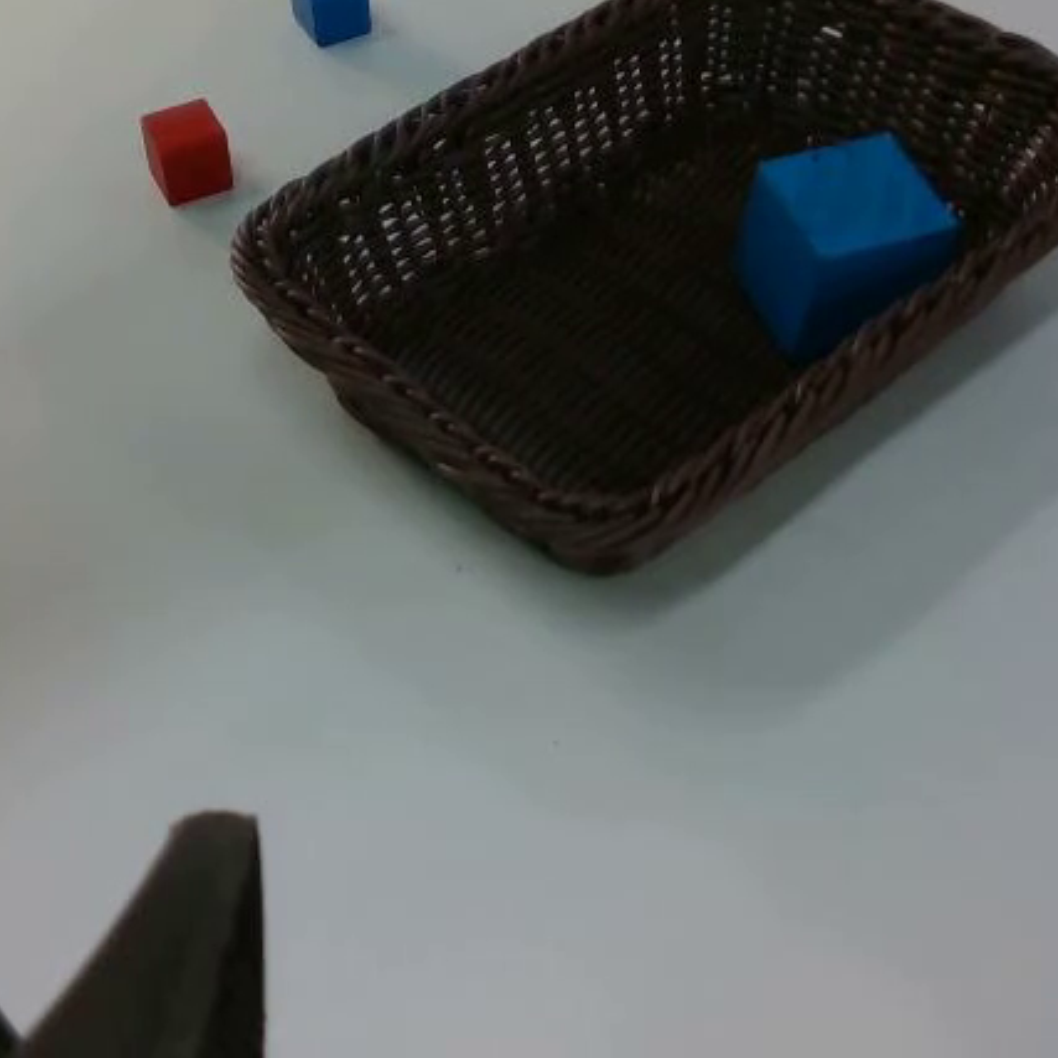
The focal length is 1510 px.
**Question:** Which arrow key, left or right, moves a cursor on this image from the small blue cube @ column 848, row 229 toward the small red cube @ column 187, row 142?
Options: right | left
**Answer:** left

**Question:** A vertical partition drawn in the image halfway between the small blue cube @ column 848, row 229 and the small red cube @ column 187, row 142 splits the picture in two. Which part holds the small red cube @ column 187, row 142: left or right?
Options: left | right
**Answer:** left

